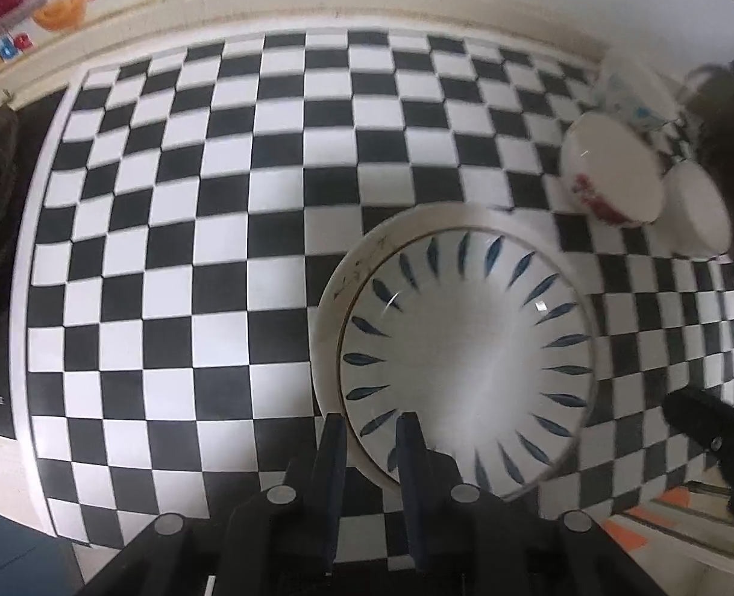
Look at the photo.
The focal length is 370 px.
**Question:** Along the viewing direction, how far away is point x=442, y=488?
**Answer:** 8.0 cm.

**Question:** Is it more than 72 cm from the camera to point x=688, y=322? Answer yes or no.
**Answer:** No.

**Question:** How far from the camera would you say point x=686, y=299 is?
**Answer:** 33.1 cm.

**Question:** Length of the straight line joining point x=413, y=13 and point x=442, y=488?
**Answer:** 48.2 cm.

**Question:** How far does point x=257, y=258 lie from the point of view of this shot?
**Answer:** 28.3 cm.

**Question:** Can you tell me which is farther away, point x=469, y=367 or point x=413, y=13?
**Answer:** Point x=413, y=13.

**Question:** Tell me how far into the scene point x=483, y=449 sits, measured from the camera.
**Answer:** 25.1 cm.

